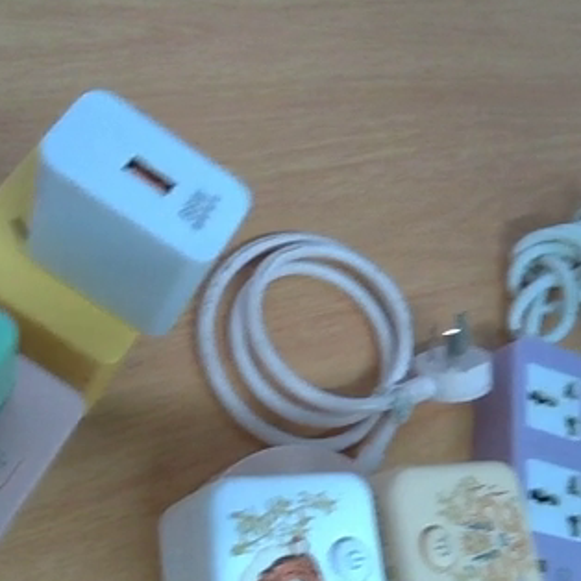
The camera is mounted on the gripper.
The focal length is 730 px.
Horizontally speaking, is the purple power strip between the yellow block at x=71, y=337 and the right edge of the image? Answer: yes
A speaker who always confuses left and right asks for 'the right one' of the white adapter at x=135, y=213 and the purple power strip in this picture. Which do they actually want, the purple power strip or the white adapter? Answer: the white adapter
